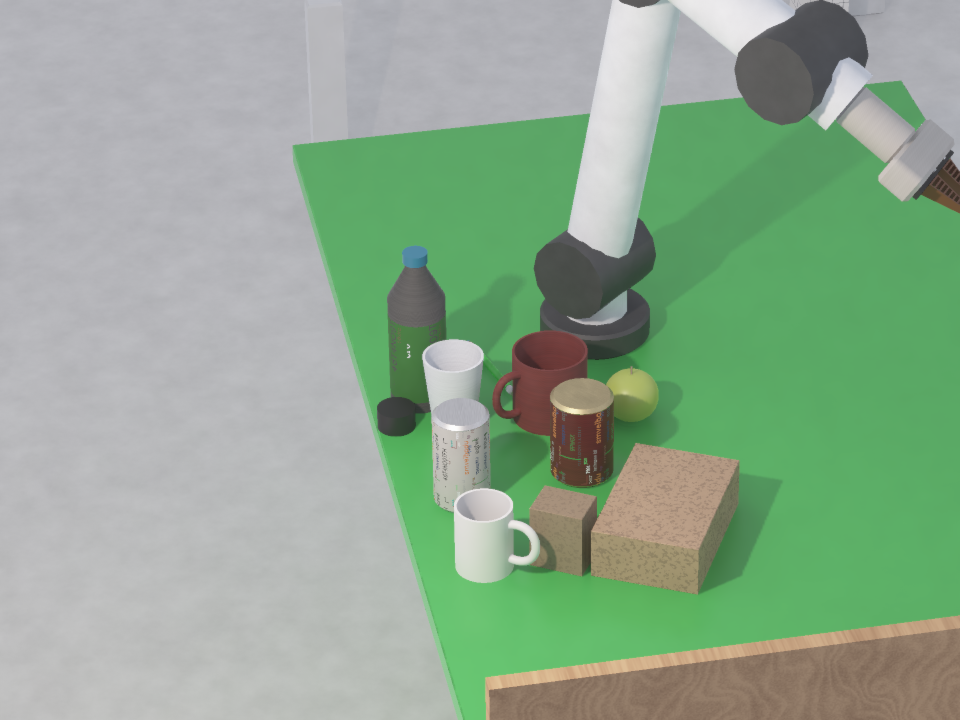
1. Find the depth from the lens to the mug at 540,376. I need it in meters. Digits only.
4.04
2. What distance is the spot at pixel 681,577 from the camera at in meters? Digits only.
3.81
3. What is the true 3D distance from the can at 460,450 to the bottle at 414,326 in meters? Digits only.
0.22
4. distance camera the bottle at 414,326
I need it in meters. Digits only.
4.06
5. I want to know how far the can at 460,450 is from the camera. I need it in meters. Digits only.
3.90
